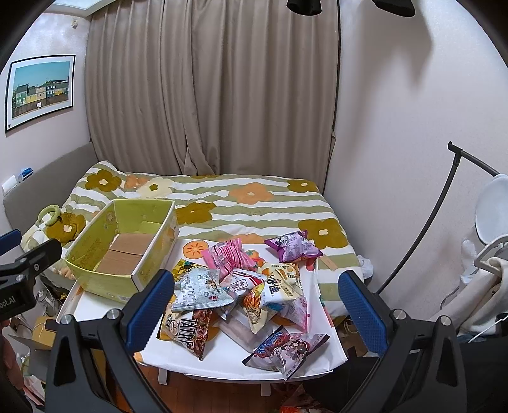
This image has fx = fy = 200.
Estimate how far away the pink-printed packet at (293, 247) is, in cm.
53.3
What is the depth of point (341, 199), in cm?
127.5
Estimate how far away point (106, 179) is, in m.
1.160
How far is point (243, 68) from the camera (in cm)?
110.3
